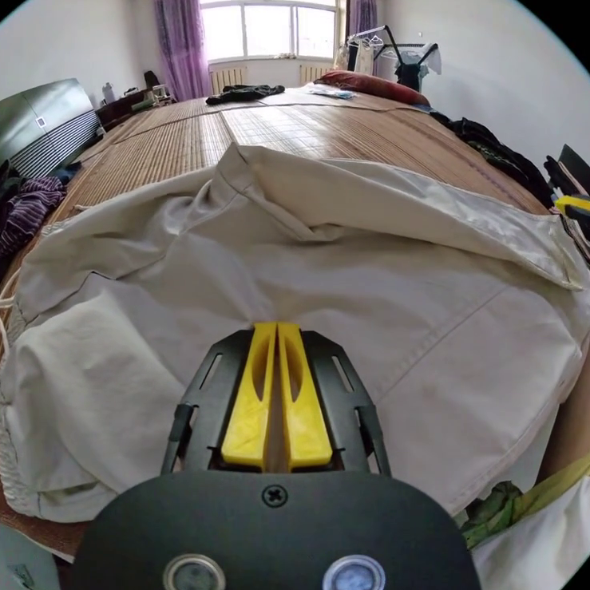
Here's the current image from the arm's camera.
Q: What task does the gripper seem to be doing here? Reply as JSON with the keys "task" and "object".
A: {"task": "handling or folding clothing", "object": "pale garment"}
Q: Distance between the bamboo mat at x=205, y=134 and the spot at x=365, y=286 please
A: 61.2 centimetres
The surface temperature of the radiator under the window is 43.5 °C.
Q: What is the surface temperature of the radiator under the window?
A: The radiator's surface temperature is 43.5 °C.
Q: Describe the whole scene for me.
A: A black gripper with yellow fingers is held over a pale, off-white garment spread out on a bed covered with a woven mat. Other clothes lie around the edges of the bed, and there is a dark headboard on the left. At the far end of the room is a bright window with purple curtains, and some hangers are on a rack to its right.
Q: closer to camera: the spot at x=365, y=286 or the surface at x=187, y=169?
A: the spot at x=365, y=286
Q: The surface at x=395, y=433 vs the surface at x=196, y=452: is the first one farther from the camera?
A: yes
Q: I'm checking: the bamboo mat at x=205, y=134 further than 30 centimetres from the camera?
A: yes
